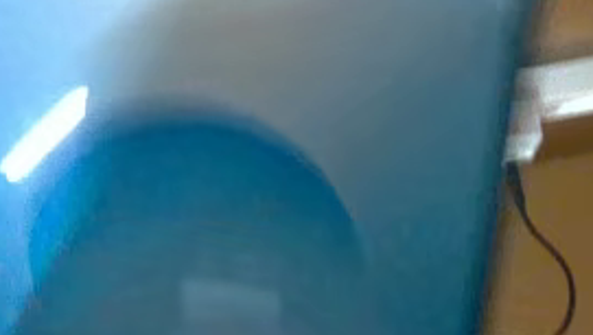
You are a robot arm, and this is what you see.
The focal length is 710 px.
Q: Check whether the distance from the camera to the surface at <147, 90> exceeds 4.3 cm.
A: yes
Q: In this picture, how far from the camera is the surface at <427, 12>?
A: around 7.8 cm
Q: Can you measure the surface at <147, 90> to the surface at <436, 62>?
A: around 3.3 cm
Q: Where along the depth axis is the surface at <112, 270>, counting from the camera?
A: around 9.1 cm
